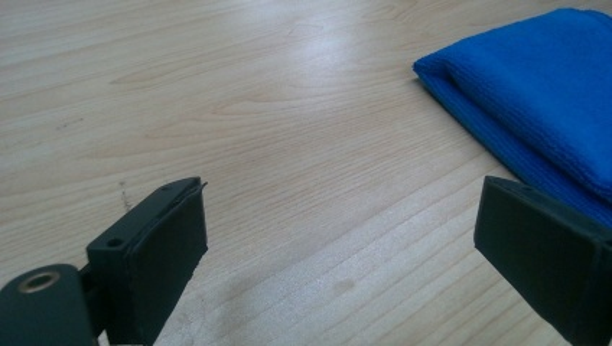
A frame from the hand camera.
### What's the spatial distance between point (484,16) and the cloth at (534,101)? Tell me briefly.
Approximately 14.4 centimetres.

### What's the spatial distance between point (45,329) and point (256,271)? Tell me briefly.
Approximately 9.4 centimetres.

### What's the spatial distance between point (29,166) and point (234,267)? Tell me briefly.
Approximately 12.2 centimetres.

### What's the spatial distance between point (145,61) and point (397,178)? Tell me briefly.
Approximately 18.2 centimetres.

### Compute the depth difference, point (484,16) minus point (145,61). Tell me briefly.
Approximately 5.6 centimetres.

